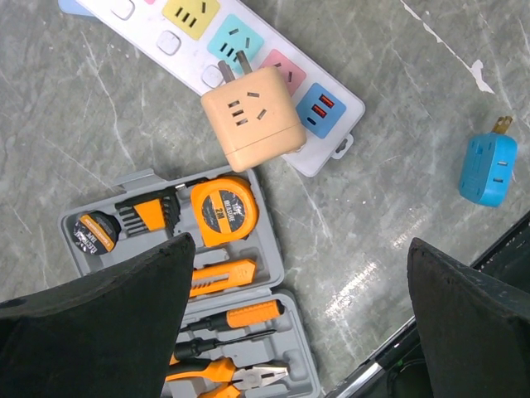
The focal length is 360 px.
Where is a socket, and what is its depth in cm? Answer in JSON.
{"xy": [234, 39], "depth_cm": 28.1}
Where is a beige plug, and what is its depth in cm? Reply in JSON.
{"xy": [249, 107], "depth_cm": 23.7}
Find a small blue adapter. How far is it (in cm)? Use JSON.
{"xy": [490, 157], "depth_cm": 26.9}
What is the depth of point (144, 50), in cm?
27.9
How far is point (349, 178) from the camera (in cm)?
33.8
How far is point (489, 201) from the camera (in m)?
0.273
